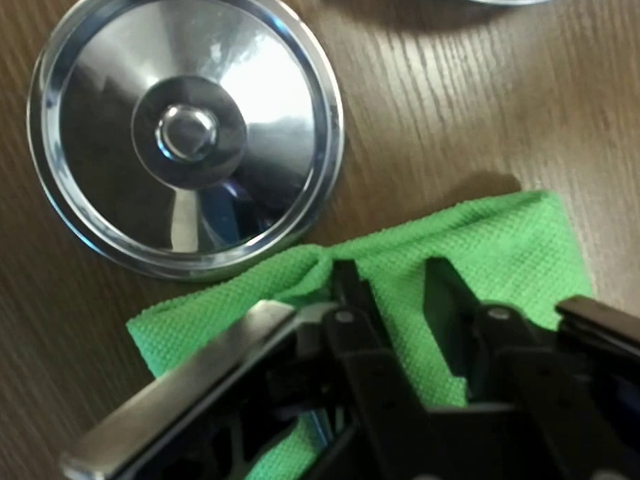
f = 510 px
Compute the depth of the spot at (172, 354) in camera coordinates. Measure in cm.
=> Its depth is about 15.2 cm.
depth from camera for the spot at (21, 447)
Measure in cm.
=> Around 18.7 cm.
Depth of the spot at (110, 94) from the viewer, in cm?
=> Around 16.1 cm.
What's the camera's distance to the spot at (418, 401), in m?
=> I'd say 0.093 m.
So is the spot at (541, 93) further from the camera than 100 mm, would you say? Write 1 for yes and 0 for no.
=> 1
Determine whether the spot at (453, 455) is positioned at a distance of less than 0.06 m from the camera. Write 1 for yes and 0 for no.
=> 0
